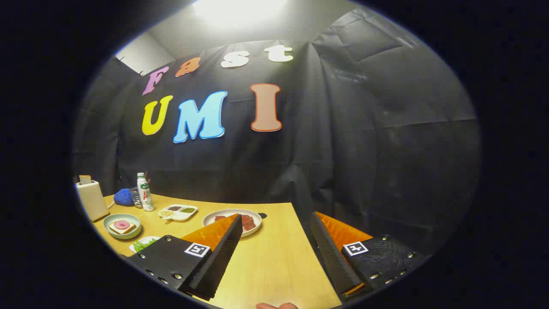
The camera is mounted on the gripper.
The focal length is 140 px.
**Question:** What distance separates the spot at (257,127) from the camera in centimeters?
**Answer:** Estimated at 64.1 centimetres.

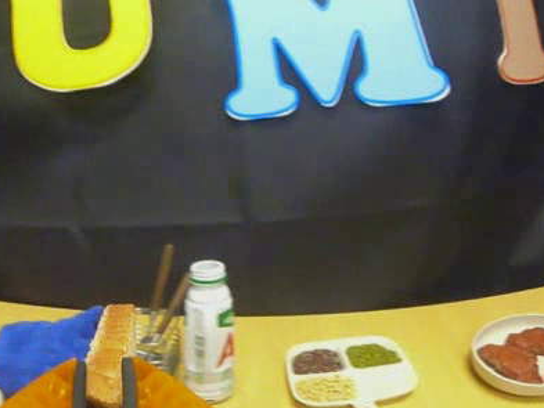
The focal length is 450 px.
**Question:** What distance separates the spot at (440,375) from the camera in centimeters?
**Answer:** Estimated at 55.4 centimetres.

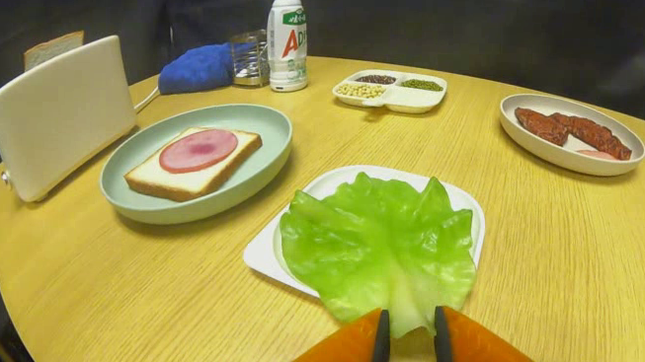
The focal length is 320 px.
**Question:** What distance separates the spot at (418,4) from the camera in centimeters?
**Answer:** Estimated at 58.1 centimetres.

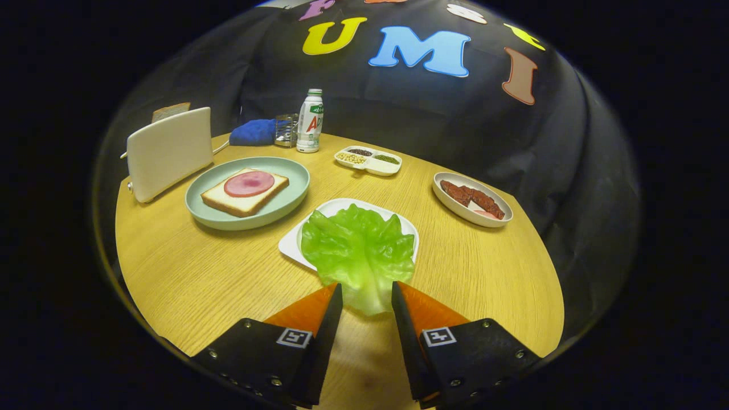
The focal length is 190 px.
**Question:** What distance separates the spot at (300,171) from the camera in centimeters?
**Answer:** Estimated at 31.4 centimetres.

